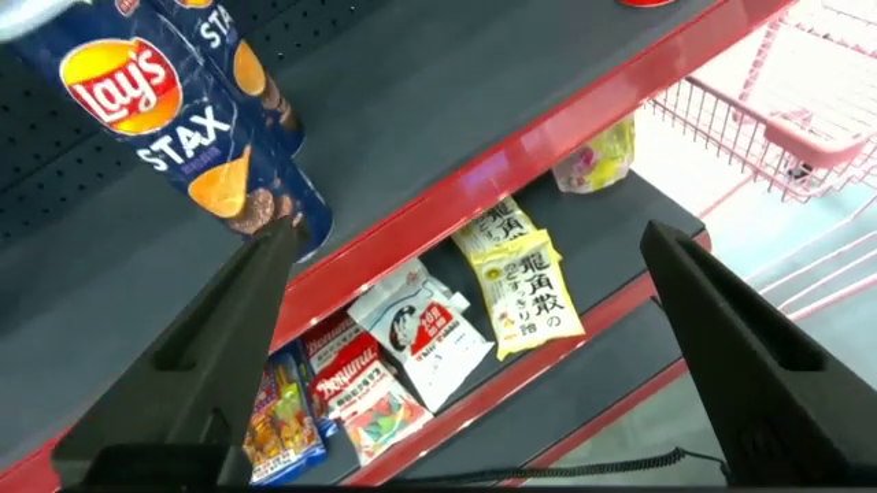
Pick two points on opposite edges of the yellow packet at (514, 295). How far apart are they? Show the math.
Actual size ≈ 12.2 cm
Endpoints: (487, 304), (563, 281)
Size in pixels = sqrt((563 - 487)^2 + (304 - 281)^2) = 79 px
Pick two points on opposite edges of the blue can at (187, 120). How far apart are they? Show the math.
Actual size ≈ 6.3 cm
Endpoints: (150, 163), (223, 80)
Size in pixels = sqrt((223 - 150)^2 + (163 - 80)^2) = 111 px
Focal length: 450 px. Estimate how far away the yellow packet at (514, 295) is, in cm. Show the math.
Depth = focal length * actual size / size in pixels = 450 * 12.2 / 79 = 69.5 cm
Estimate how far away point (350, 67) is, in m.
0.479
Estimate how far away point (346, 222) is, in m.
0.351
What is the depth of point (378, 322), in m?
0.729
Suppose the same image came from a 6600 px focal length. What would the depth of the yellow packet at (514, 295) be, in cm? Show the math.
Depth = focal length * actual size / size in pixels = 6600 * 12.2 / 79 = 1019.2 cm
